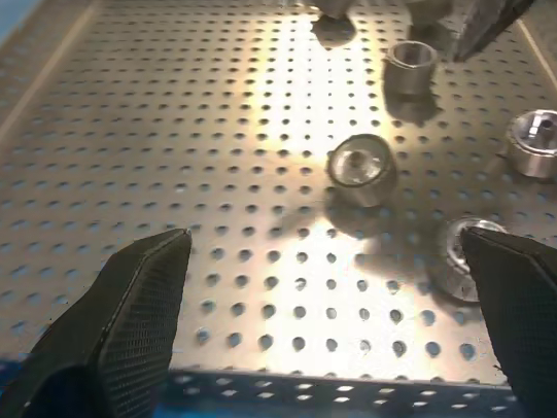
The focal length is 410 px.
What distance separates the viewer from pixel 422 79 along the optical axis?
27.1 centimetres

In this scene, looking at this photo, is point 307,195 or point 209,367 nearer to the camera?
point 209,367

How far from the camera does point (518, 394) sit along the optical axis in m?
0.077

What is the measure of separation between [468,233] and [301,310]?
0.111 metres

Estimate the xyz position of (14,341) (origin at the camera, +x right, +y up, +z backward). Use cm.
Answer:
(-12.5, -6.3, -19.1)

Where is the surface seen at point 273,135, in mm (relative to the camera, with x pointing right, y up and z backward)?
(-3, 48, -265)

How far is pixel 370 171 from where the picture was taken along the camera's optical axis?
0.213m

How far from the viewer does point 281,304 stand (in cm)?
19.5

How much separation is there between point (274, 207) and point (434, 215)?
8.8cm

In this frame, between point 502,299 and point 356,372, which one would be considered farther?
point 356,372

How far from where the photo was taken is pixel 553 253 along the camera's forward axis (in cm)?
7.5

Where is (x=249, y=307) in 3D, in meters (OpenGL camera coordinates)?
(-0.014, -0.048, -0.195)

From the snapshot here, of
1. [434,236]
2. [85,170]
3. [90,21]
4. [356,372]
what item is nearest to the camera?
[356,372]

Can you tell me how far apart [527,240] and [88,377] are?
0.085 meters

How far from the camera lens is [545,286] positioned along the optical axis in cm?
6.9

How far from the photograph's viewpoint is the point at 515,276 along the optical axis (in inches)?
3.02

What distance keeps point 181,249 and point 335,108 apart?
209mm

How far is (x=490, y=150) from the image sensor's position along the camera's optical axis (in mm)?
243

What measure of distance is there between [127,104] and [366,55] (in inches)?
7.30

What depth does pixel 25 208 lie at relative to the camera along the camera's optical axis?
23.8cm

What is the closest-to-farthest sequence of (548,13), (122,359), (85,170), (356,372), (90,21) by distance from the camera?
1. (122,359)
2. (356,372)
3. (85,170)
4. (548,13)
5. (90,21)

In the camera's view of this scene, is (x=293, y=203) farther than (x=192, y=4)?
No

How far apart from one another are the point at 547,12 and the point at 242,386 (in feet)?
1.136
